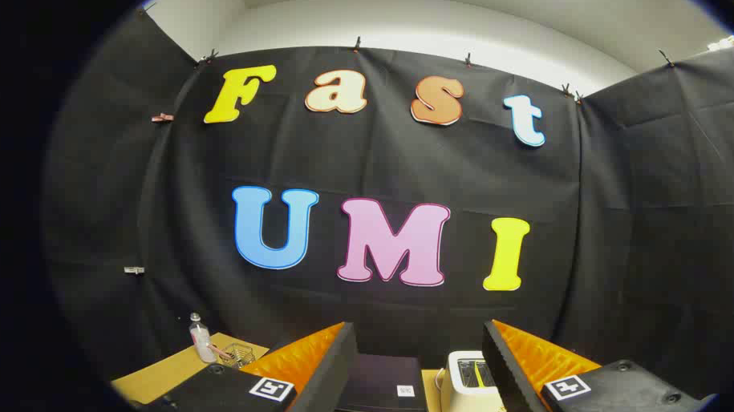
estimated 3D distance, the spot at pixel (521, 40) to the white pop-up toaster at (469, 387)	1.767 metres.
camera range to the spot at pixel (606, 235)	0.699 metres.
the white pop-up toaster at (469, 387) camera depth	0.370 metres.
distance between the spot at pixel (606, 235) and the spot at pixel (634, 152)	0.423 metres.
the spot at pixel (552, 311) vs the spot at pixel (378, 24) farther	The spot at pixel (378, 24).
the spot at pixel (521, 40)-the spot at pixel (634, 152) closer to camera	The spot at pixel (634, 152).
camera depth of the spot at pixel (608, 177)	0.728 metres.
